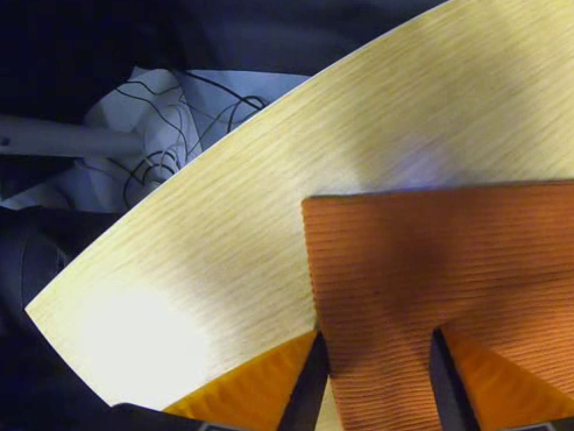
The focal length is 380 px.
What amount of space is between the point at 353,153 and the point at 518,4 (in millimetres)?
95

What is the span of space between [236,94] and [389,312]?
0.905 metres

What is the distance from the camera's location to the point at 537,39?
0.101 meters

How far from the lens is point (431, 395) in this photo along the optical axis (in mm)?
130

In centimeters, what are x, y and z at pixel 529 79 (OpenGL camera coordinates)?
(8.5, 5.6, -10.5)

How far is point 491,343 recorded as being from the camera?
0.121 meters

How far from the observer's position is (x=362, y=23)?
66.7 centimetres

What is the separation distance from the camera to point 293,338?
0.438 ft

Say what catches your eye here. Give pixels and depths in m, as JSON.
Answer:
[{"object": "pale wooden table", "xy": [531, 75], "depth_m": 0.105}]

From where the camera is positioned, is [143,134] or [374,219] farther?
[143,134]

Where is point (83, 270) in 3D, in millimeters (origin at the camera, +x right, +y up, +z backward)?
(-103, -32, -164)

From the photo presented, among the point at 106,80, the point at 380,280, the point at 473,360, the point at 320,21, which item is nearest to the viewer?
the point at 473,360

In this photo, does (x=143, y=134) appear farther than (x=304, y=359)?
Yes

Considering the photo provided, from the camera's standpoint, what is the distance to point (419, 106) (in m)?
0.117

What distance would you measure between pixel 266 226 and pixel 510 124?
99 mm

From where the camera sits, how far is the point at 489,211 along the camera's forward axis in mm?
115

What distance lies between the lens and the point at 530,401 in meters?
0.073

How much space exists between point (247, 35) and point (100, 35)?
0.391 metres
